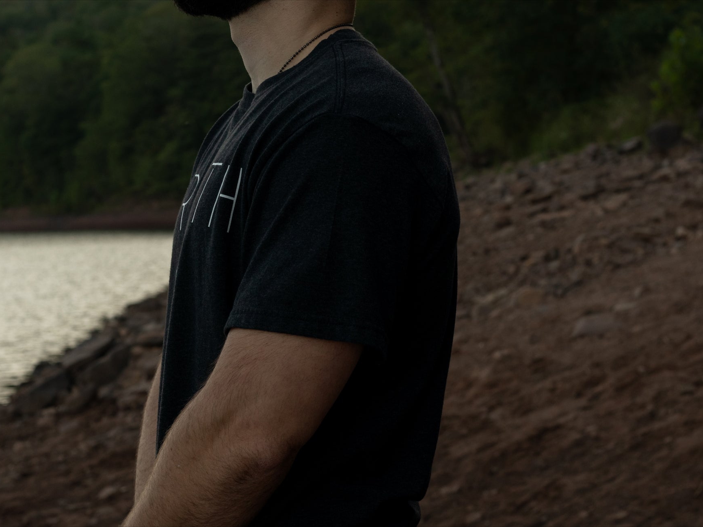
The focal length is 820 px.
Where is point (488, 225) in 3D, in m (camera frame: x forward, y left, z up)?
(11.93, -2.01, 0.56)

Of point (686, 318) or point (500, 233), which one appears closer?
point (686, 318)

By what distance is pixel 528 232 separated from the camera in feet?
34.4

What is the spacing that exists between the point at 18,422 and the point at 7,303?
11879 millimetres

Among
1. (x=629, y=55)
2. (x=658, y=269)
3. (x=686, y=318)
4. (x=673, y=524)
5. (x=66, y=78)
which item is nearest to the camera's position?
(x=673, y=524)

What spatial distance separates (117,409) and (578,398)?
5.07 meters

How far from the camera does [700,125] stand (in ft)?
44.5

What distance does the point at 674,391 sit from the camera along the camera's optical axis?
460 centimetres

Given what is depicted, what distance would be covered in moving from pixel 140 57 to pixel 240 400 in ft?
219

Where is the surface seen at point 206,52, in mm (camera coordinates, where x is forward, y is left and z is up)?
(55740, 9881, 14446)

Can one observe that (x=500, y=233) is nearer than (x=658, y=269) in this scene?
No

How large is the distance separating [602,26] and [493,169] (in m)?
5.66

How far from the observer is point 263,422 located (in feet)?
3.71

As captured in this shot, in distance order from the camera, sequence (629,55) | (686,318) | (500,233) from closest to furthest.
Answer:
(686,318) → (500,233) → (629,55)

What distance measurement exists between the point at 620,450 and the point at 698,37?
14.7 metres

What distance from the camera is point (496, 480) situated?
14.0ft

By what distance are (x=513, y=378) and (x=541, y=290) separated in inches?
90.7

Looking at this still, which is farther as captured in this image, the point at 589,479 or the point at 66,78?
the point at 66,78

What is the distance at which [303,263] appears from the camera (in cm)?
110

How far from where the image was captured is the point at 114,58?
69.4 meters

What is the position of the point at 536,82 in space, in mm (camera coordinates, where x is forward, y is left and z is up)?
(28121, -6360, 6227)

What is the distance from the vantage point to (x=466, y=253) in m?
10.5

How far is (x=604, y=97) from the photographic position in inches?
1000
